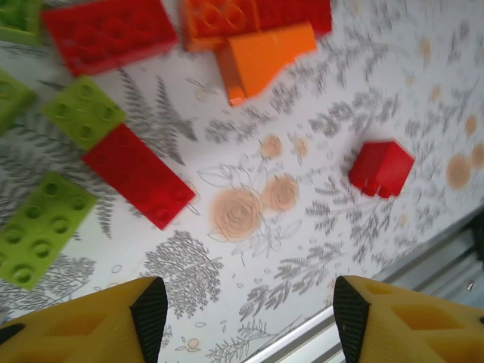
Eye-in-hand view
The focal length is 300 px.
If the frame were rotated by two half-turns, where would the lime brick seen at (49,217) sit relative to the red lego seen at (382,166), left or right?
Left
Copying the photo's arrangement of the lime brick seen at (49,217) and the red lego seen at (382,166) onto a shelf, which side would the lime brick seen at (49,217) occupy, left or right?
Left
